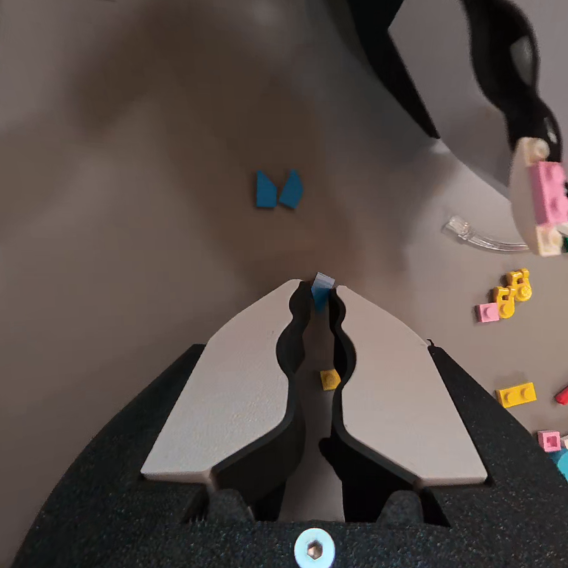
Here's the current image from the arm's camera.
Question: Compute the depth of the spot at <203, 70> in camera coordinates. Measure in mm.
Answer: 161

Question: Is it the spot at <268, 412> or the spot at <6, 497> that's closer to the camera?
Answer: spot at <268, 412>

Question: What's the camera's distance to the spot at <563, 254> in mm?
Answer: 148

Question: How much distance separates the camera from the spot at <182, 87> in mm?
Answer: 160

